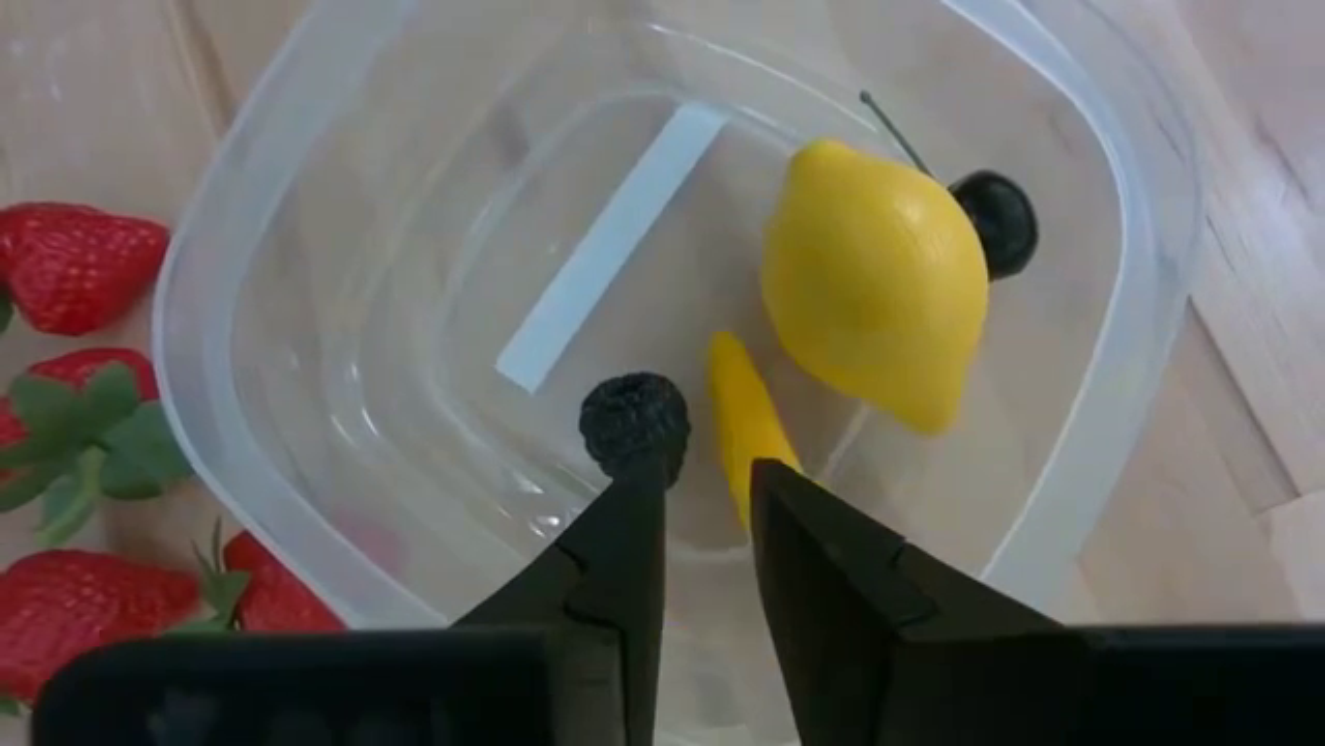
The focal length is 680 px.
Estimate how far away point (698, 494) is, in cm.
16.1
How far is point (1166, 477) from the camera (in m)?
0.162
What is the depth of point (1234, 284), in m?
0.168
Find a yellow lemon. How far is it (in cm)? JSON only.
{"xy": [870, 280], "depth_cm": 12.6}
